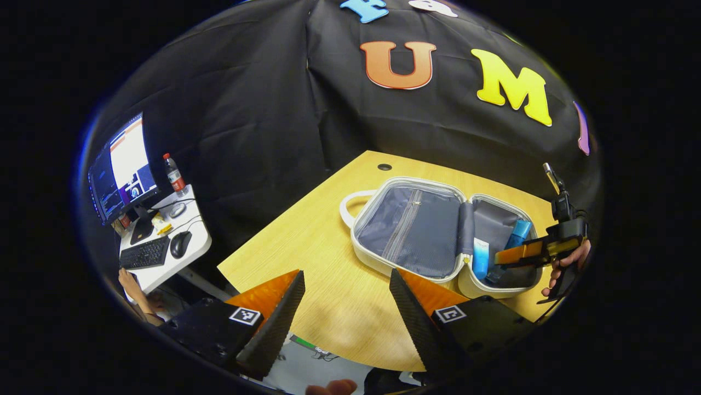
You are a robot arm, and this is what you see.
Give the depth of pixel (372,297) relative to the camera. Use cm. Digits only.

23.1

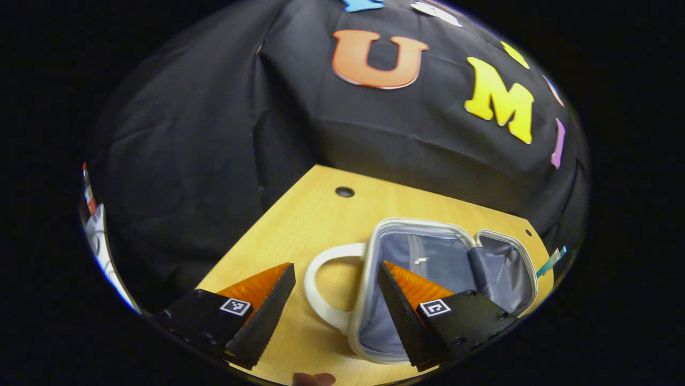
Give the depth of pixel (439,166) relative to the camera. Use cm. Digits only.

46.8

